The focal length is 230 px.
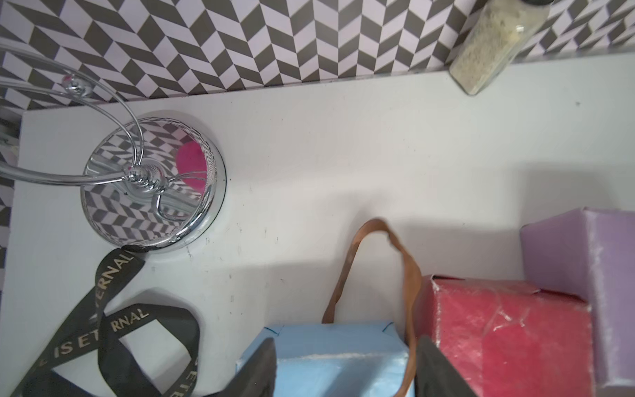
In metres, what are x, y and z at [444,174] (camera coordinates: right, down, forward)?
(0.162, -0.028, 0.292)

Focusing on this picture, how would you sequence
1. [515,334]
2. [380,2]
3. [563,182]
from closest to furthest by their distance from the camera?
1. [515,334]
2. [380,2]
3. [563,182]

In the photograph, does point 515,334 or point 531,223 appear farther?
point 531,223

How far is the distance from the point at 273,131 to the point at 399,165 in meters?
0.169

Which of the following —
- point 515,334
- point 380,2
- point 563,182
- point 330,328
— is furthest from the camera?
point 563,182

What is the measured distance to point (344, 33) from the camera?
0.936 ft

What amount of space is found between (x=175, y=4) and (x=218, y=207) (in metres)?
0.198

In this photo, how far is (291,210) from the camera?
0.940 feet

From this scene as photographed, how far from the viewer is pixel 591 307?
0.181 meters

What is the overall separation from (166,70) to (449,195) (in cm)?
38.7

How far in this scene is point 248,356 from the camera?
18.1cm

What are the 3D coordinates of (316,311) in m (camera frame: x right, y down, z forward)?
(0.000, 0.119, 0.259)

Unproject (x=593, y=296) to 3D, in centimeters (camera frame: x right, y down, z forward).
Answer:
(23.0, 7.6, 18.2)

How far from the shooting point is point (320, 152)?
0.999ft

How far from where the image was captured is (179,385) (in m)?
0.234

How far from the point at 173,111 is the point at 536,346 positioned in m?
0.444

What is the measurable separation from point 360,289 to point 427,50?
0.298 metres

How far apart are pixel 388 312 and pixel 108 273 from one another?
30.2 cm

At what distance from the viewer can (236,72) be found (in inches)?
12.56

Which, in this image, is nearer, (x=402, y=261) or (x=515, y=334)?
(x=515, y=334)

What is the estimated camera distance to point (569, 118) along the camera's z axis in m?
0.306

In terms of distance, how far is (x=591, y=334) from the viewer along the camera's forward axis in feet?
0.585
